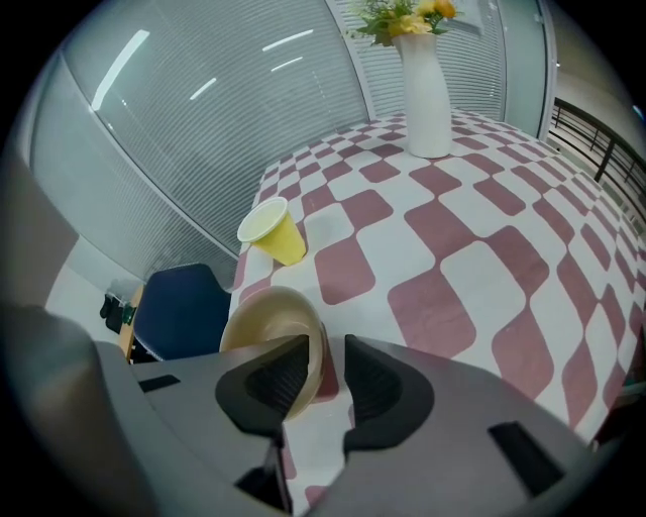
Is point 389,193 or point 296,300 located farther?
point 389,193

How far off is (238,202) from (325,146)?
563 millimetres

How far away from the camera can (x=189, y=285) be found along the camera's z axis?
1.731ft

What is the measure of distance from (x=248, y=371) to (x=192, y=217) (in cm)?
107.4

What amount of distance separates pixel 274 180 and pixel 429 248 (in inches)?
20.61

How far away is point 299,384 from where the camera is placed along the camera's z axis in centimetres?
9.0

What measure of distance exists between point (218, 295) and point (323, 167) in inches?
28.63

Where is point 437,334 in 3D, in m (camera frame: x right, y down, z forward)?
(0.104, 0.069, 0.117)

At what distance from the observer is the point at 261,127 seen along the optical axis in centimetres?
52.0

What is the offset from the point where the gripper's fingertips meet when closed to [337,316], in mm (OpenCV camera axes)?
(20, 9, 57)

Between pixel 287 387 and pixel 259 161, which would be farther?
pixel 259 161

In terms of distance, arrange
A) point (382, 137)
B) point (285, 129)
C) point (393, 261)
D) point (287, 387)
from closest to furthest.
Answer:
point (287, 387), point (393, 261), point (382, 137), point (285, 129)

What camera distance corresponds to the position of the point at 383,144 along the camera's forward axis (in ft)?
1.186

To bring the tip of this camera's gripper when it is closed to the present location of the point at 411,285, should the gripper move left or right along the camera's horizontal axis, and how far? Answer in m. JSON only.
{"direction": "right", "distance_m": 0.099}

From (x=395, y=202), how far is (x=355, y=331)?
202 mm

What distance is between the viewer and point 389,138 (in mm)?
376

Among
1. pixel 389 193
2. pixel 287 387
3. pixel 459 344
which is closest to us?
pixel 287 387

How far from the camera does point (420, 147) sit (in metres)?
0.258

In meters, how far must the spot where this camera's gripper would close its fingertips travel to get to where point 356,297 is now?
0.076

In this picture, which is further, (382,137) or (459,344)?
(382,137)

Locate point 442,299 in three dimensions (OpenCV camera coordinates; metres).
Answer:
(0.118, 0.039, 0.132)

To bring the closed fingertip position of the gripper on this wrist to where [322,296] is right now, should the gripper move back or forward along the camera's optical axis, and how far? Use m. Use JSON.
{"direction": "forward", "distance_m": 0.078}

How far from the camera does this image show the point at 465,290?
125mm

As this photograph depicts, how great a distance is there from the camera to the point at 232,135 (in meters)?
0.509

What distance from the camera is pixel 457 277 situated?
0.444 ft

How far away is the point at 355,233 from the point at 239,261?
23.6 centimetres

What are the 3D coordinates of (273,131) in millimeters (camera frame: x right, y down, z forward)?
(-236, -574, 545)
